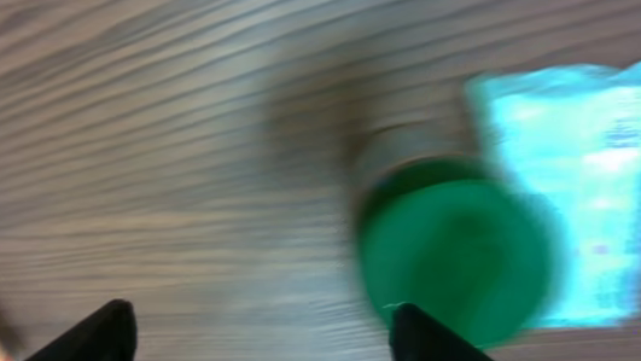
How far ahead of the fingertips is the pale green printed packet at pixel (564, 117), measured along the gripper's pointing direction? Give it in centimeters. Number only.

10.1

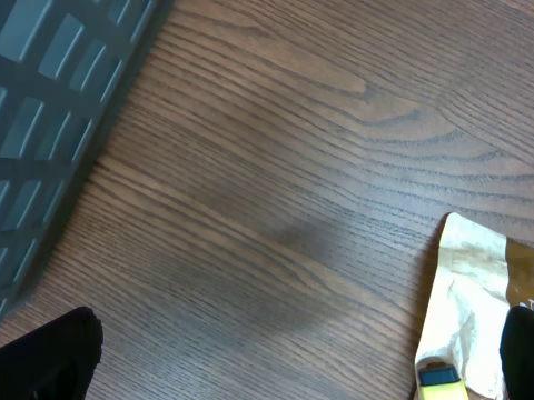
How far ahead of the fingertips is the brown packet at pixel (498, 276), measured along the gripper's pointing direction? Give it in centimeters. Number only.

10.9

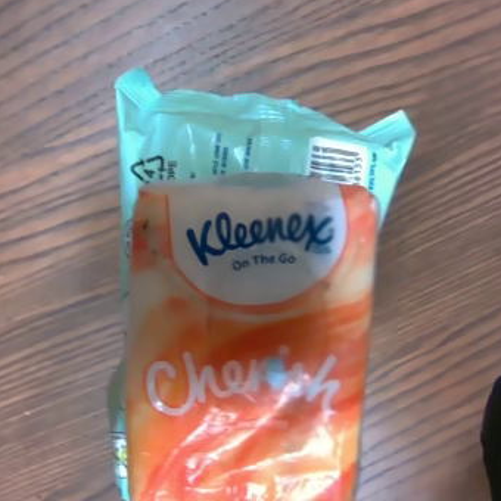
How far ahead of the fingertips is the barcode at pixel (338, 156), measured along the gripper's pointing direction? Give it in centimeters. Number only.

5.0

